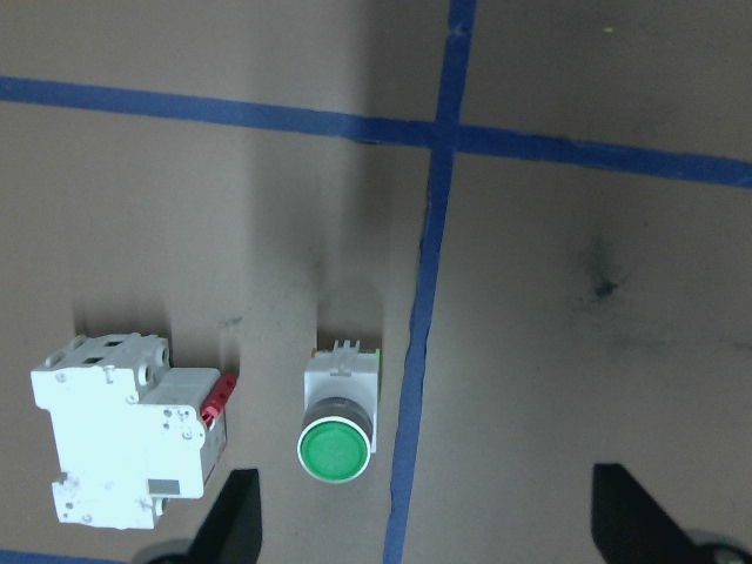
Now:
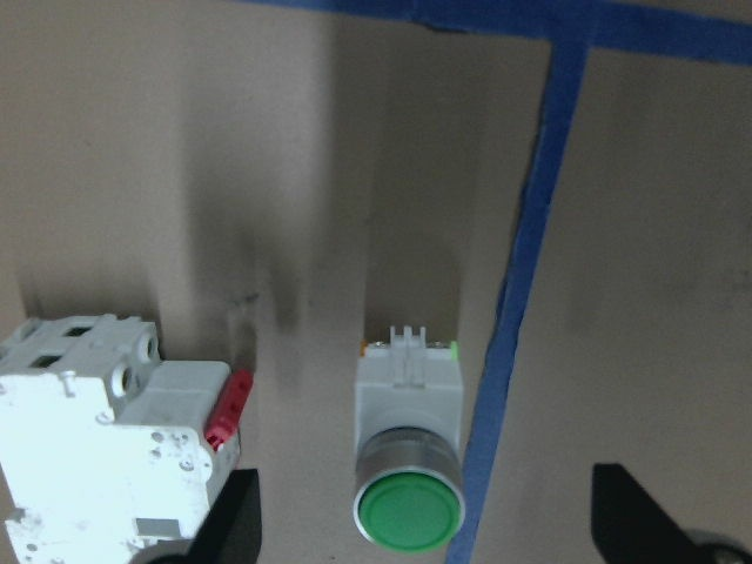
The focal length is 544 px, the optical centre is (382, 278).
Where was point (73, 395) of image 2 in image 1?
[111, 382]
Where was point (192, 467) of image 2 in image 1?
[190, 436]
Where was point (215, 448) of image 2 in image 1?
[207, 424]
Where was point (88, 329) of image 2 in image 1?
[121, 342]
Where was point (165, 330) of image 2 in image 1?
[174, 345]
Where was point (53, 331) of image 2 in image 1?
[96, 344]
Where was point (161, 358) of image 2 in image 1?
[170, 366]
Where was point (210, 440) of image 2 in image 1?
[204, 416]
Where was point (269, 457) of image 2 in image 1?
[248, 444]
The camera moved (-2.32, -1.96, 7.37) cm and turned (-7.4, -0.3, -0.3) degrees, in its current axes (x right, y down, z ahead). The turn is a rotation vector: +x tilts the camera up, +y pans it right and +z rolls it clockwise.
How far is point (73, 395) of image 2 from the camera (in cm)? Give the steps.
Same point in image 1: (111, 382)
Lens distortion: small
With the camera's turn undone = (111, 382) rotated by (7.4, 0.3, 0.3) degrees = (118, 309)
Shift in y = 309 - 395 = -86 px
Pixels from centre = 309 - 278 = 31 px
Depth = (focal length × move down - pixels from centre × move ahead) / shift = (544 × (-1.96) - 31 × 7.37) / (-86) = (-1066.24 - 228.47) / (-86) = -1294.71 / (-86) = 15.1 cm
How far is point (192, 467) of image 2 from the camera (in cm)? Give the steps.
Same point in image 1: (190, 436)
Lens distortion: small
With the camera's turn undone = (190, 436) rotated by (7.4, 0.3, 0.3) degrees = (198, 361)
Shift in y = 361 - 467 = -106 px
Pixels from centre = 361 - 278 = 83 px
Depth = (focal length × move down - pixels from centre × move ahead) / shift = (544 × (-1.96) - 83 × 7.37) / (-106) = (-1066.24 - 611.71) / (-106) = -1677.95 / (-106) = 15.8 cm
